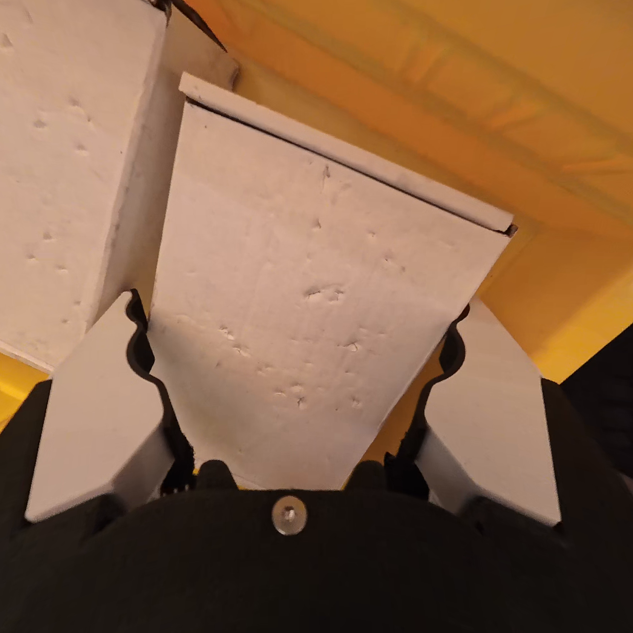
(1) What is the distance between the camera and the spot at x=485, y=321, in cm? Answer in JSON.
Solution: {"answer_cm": 10}
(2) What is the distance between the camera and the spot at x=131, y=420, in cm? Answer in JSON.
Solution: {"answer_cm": 7}
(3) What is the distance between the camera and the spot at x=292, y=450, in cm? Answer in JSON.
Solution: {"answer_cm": 14}
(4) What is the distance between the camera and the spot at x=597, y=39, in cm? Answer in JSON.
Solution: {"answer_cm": 5}
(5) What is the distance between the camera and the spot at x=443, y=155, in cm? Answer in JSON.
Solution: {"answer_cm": 12}
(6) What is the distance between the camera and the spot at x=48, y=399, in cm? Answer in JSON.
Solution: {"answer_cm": 7}
